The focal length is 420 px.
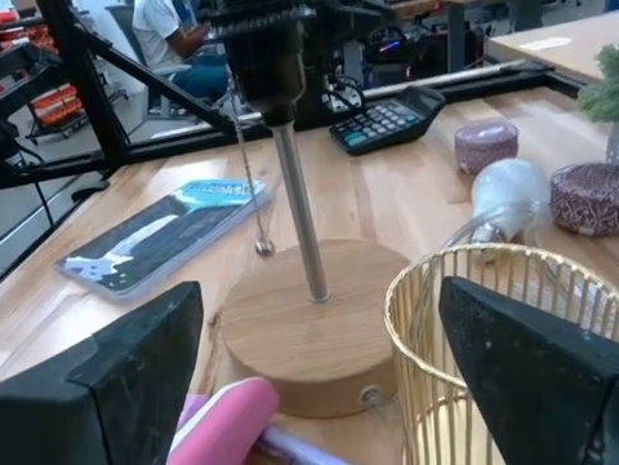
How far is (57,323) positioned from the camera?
1.183 ft

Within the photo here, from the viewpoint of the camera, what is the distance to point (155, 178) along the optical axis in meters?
0.637

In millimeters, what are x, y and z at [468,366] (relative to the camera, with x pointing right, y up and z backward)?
(36, -30, -96)

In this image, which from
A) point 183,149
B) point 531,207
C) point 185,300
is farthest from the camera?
point 183,149

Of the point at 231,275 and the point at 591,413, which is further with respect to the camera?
the point at 231,275

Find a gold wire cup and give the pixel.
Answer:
[426,339]

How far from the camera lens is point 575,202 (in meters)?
0.320

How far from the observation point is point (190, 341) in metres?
0.091

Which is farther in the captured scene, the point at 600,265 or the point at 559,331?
the point at 600,265

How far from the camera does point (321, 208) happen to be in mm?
455

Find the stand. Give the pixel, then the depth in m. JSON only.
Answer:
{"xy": [312, 322], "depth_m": 0.262}

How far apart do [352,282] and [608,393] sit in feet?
0.744

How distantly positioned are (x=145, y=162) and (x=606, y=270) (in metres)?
0.666

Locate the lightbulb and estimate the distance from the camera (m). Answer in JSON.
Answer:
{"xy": [513, 194], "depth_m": 0.323}

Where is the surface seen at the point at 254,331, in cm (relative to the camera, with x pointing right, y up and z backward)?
(-3.5, -6.3, -26.4)

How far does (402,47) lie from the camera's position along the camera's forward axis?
2334mm

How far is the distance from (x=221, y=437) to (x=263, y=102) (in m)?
0.157

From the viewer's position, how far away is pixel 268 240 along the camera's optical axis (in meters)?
0.417

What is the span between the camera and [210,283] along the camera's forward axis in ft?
1.215

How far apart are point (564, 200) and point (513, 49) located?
2.387 ft
